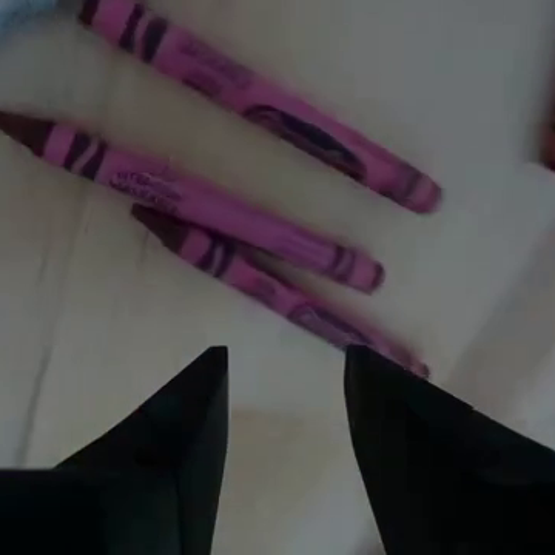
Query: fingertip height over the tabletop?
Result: 17 mm
